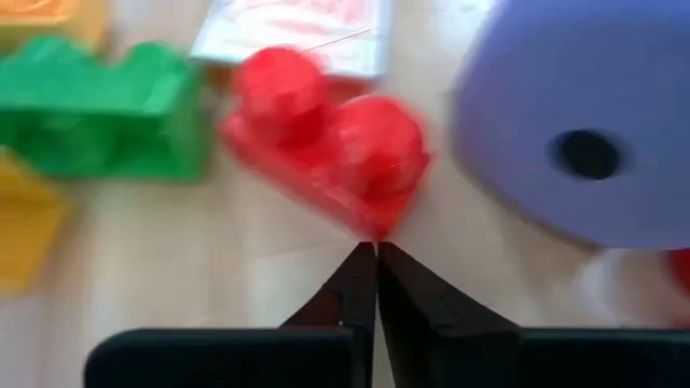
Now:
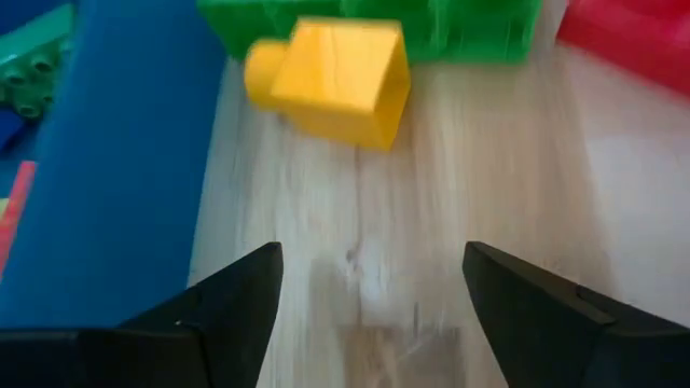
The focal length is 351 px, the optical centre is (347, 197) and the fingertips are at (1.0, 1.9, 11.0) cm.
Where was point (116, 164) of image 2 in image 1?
out of view
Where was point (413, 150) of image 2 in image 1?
[61, 280]
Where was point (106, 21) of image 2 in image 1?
out of view
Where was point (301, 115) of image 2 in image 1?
out of view
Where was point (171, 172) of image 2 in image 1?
out of view
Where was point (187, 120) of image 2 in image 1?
out of view
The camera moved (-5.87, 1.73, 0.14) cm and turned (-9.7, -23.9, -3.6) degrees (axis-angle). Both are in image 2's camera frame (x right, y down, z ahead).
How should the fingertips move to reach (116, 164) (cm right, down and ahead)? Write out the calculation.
Same point in image 1: out of view, so can't triangulate
Depth: about 10.7 cm
Right of the camera = (x - centre x) * depth / focal length = (116 - 347) * 10.7 / 351 = -7.0 cm
Down from the camera = (y - centre y) * depth / focal length = (164 - 197) * 10.7 / 351 = -1.0 cm
Offset = (right, down, depth) - fingertips = (-7.0, -1.0, 10.7) - (1.0, 1.9, 11.0) = (-8.0, -2.9, -0.3) cm
Between the fingers? no
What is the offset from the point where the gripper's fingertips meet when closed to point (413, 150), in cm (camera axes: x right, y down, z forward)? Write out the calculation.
Same point in image 1: (61, 280)
Lens distortion: small
Without the rotation = (61, 280) rotated by (9.7, 23.9, 3.6) degrees = (252, 198)
Parallax in x = 252 - 413 = -161 px
Pixels from centre = 252 - 347 = -95 px
Depth = (focal length * move right - pixels from centre * move ahead) / parallax = (351 * (-5.87) - (-95) * 0.14) / (-161) = (-2060.37 - (-13.3)) / (-161) = -2047.07 / (-161) = 12.7 cm
Right of the camera = (x - centre x) * depth / focal length = (413 - 347) * 12.7 / 351 = 2.4 cm
Down from the camera = (y - centre y) * depth / focal length = (150 - 197) * 12.7 / 351 = -1.7 cm
Offset = (right, down, depth) - fingertips = (2.4, -1.7, 12.7) - (1.0, 1.9, 11.0) = (1.4, -3.6, 1.7) cm
Between the fingers? no
